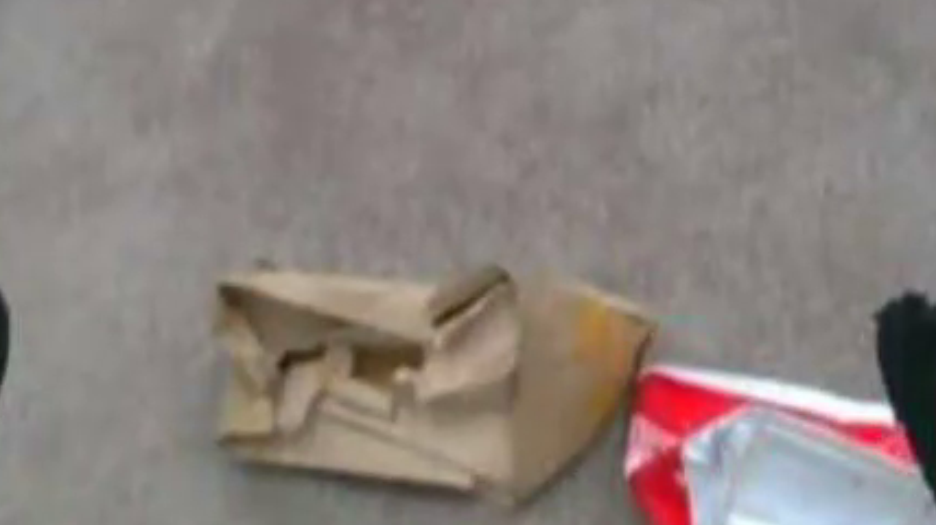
how long the paper at <477, 379> is?
(A) 81 mm
(B) 165 mm
-> B
What depth does the camera see the paper at <477, 379> at?
(A) 407 mm
(B) 726 mm
(C) 1295 mm
-> A
